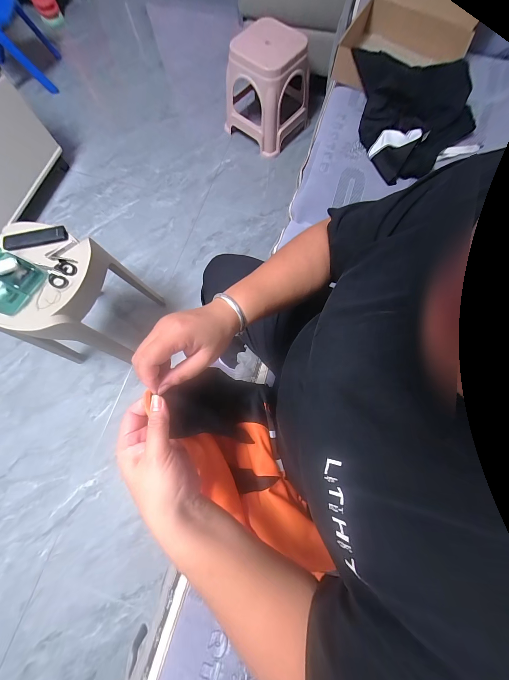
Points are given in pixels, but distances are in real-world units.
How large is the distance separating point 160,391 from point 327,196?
0.69 metres

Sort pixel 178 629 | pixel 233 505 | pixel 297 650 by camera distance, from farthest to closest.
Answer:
pixel 178 629
pixel 233 505
pixel 297 650

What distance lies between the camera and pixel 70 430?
96.9cm

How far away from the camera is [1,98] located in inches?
40.44

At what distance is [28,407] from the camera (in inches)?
39.50

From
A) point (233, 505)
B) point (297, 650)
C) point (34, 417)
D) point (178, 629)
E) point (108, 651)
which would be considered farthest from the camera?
point (34, 417)

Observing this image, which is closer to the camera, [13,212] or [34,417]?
[34,417]

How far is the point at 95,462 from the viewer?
3.055 ft

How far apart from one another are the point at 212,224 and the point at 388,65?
790 mm

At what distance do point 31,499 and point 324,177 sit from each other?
1405 mm

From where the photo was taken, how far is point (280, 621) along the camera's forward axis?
0.803ft

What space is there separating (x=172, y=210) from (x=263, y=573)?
1.37 m

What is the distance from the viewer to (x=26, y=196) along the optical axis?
1.30 metres

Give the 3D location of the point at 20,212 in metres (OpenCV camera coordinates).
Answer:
(-1.176, -0.640, 1.313)

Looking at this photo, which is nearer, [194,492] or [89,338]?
[194,492]

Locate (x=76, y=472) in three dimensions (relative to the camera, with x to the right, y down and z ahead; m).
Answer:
(-0.633, 0.470, 0.929)

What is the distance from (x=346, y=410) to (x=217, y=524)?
0.589ft

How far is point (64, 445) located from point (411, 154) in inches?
55.65

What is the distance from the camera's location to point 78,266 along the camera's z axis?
63.3 cm

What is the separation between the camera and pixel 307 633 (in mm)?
241

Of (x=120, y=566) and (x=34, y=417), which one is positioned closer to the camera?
(x=120, y=566)

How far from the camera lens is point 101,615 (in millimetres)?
813

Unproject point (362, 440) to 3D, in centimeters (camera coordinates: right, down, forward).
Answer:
(9.4, 8.8, 22.7)
